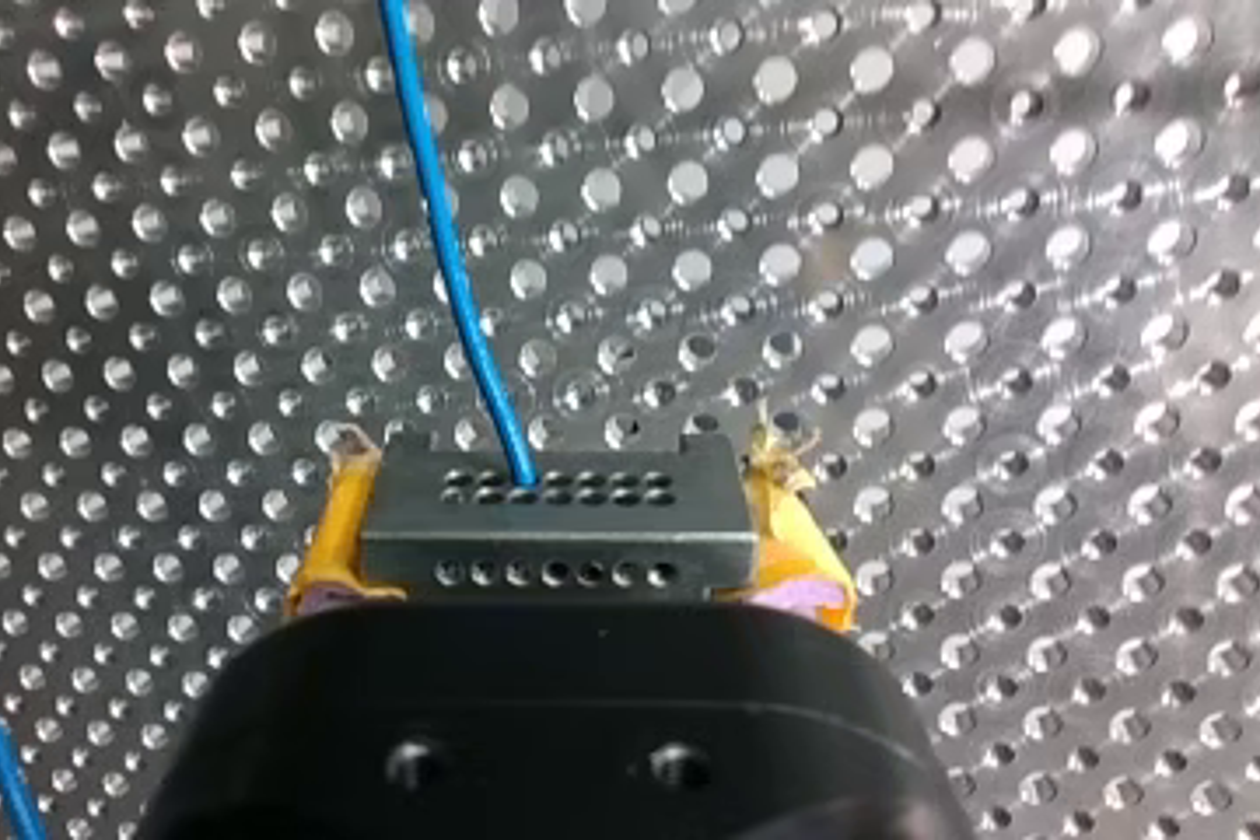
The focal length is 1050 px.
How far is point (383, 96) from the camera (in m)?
0.25
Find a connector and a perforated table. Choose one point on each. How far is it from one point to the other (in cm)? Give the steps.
Connector: at (610, 547), depth ~ 12.3 cm
Perforated table: at (950, 264), depth ~ 23.2 cm
Offset across the image ~ 9.5 cm
Depth offset = 23.2 - 12.3 = 10.9 cm
Distance = sqrt(offset across the image**2 + depth offset**2) = sqrt(9.5**2 + 10.9**2) = 14.5 cm
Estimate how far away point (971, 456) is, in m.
0.25
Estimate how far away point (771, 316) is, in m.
0.24
